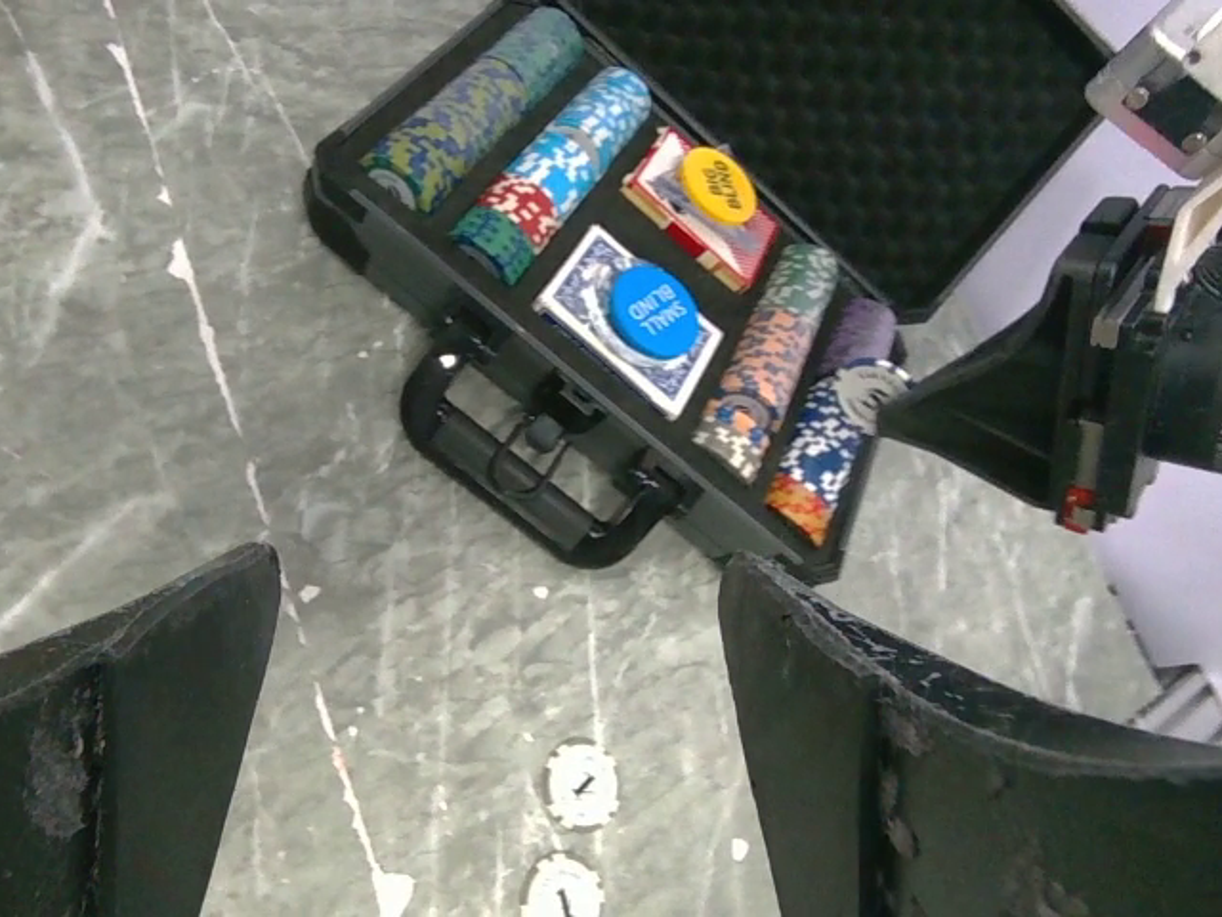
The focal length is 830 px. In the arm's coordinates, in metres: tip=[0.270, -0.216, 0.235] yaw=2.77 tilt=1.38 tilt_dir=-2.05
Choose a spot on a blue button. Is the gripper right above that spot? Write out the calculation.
Blue button: at (652, 306)
Where the gripper would land: (249, 727)
Error right in the picture: about 0.144 m
Error up in the picture: about 0.198 m
Picture right, in the arm's axes = (cos(yaw), sin(yaw)) = (cos(2.77), sin(2.77)) = (-0.932, 0.363)
Picture up, in the arm's axes = (-sin(yaw), cos(yaw)) = (-0.363, -0.932)
Move = error right * picture right + error up * picture up = 0.144 * (-0.932, 0.363) + 0.198 * (-0.363, -0.932) = (-0.206, -0.132) m
Target = tip + move = (0.270, -0.216) + (-0.206, -0.132) = (0.064, -0.348) m
Length of the move = sqrt((-0.206)^2 + (-0.132)^2) = 0.245 m
Lined up (within 0.02 m)? 0.245 >= 0.02, so no
